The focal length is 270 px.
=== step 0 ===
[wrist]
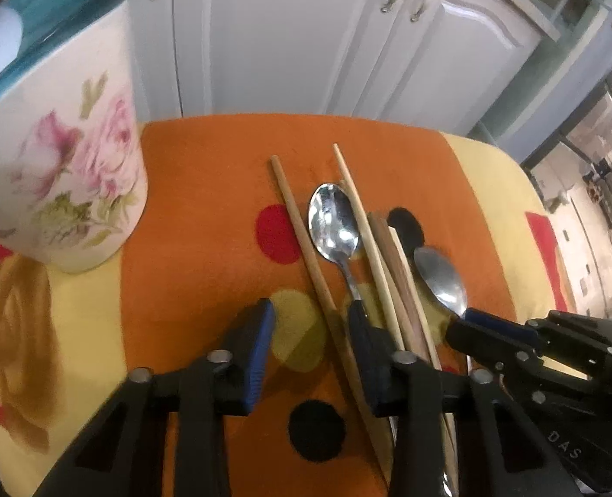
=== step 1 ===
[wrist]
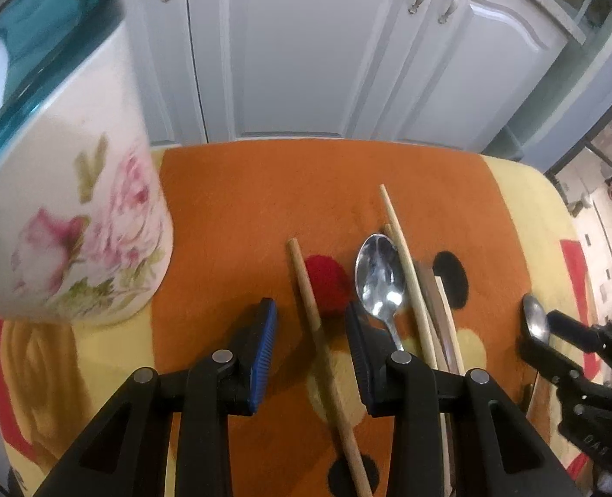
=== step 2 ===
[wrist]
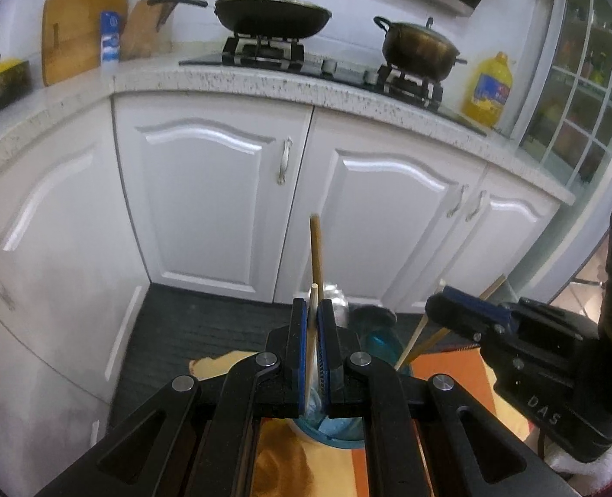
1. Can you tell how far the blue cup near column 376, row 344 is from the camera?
23.6 centimetres
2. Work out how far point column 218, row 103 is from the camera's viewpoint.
44.5 centimetres
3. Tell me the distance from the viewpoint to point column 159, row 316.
80.0 centimetres
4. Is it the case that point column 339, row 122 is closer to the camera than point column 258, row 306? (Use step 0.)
No
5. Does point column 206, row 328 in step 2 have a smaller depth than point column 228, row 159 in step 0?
No
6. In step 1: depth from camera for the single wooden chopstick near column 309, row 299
13.0 centimetres
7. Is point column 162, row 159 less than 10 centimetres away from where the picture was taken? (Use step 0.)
No
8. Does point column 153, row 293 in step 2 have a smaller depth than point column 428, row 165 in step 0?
No
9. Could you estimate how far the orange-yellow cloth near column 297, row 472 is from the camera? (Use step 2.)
22.0 centimetres
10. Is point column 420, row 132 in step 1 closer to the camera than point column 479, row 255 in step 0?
No
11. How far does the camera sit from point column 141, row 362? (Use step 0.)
10.4 centimetres
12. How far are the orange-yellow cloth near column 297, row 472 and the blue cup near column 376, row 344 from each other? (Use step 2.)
17.7 centimetres
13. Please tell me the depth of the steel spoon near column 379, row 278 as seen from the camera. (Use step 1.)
12.8 centimetres
